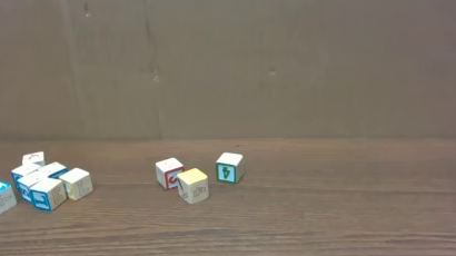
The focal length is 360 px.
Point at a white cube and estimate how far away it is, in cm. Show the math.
Pixel: (168, 167)
Edge pixels: (170, 158), (170, 188)
Apparent span = 188 - 158 = 30 px
Physical span ≈ 4.2 cm
Depth = focal length × physical span / apparent span = 360 × 4.2 / 30 = 50.4 cm
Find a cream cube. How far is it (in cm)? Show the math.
Pixel: (192, 188)
Edge pixels: (191, 169), (194, 203)
Apparent span = √((194 - 191)² + (203 - 169)²) = 34 px
Physical span ≈ 4.3 cm
Depth = focal length × physical span / apparent span = 360 × 4.3 / 34 = 45.5 cm
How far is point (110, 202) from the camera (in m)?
0.478
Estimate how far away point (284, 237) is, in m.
0.386
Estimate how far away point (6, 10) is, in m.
0.600
